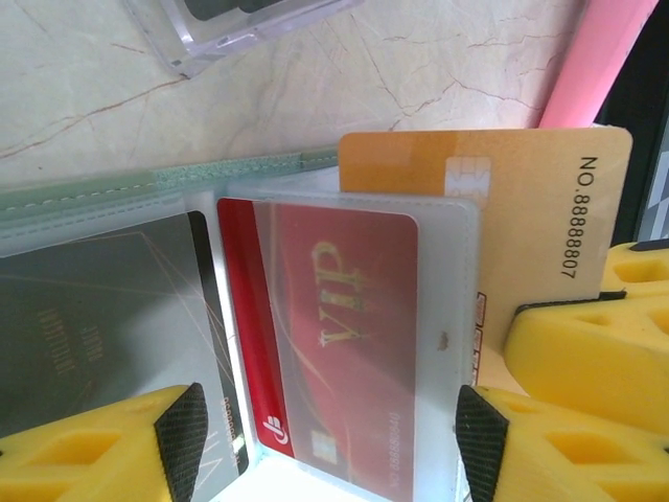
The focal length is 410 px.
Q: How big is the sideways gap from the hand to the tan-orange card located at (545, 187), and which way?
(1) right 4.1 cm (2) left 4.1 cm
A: (1)
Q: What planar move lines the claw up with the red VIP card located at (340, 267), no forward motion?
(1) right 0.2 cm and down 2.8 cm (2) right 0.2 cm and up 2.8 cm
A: (2)
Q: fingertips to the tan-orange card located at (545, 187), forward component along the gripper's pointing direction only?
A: 0.7 cm.
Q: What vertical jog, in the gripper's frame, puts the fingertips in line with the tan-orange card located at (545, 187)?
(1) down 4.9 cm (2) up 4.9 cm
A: (2)
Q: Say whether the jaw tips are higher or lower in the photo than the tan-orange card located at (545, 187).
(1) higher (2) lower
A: (2)
